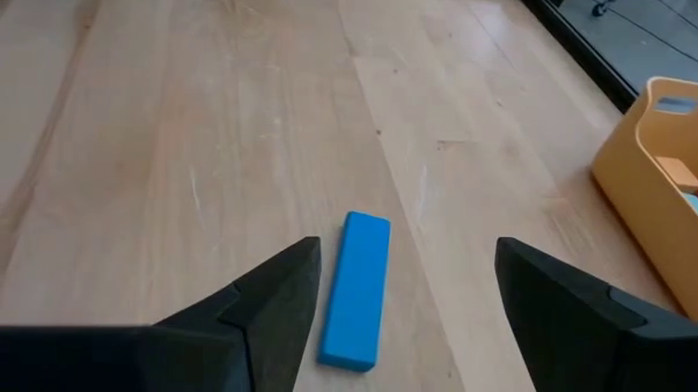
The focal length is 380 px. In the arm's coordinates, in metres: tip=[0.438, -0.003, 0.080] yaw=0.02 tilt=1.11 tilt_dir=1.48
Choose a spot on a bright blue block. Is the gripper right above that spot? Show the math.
Bright blue block: at (349, 347)
Going straight down, the gripper lands at: (358, 341)
Offset right in the picture ≈ -0.004 m
Offset up in the picture ≈ -0.003 m
Picture right, in the arm's axes = (cos(yaw), sin(yaw)) = (cos(0.02), sin(0.02)) = (1.000, 0.020)
Picture up, in the arm's axes = (-sin(yaw), cos(yaw)) = (-0.020, 1.000)
Move = offset right × picture right + offset up × picture up = -0.004 × (1.000, 0.020) + (-0.003) × (-0.020, 1.000) = (-0.004, -0.003) m
Goal = tip + move = (0.438, -0.003) + (-0.004, -0.003) = (0.434, -0.006) m
Length of the move = √((-0.004)² + (-0.003)²) = 0.005 m
Lined up (within 0.02 m)? 0.005 < 0.02, so yes
